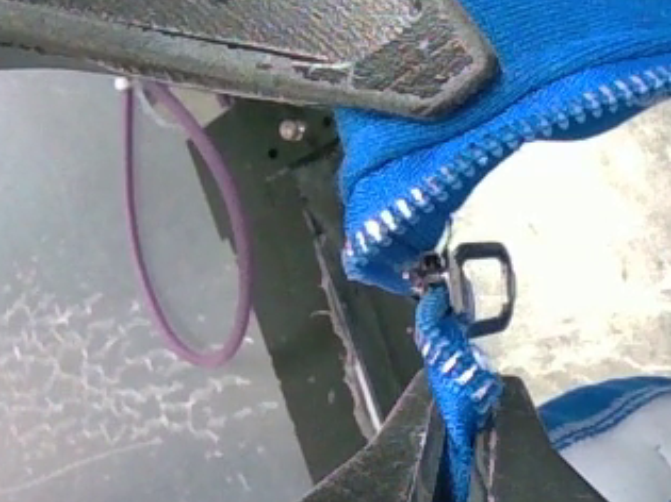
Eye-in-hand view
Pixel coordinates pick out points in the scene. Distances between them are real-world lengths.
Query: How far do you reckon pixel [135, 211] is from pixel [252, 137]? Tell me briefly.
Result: About 4.1 inches.
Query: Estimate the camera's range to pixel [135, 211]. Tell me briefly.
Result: Approximately 23.7 inches.
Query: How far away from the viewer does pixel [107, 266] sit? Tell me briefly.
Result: About 24.3 inches.
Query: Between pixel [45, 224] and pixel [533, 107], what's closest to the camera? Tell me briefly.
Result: Pixel [533, 107] is nearer the lens.
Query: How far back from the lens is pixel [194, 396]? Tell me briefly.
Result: 22.6 inches from the camera.
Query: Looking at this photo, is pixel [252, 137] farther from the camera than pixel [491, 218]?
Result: Yep.
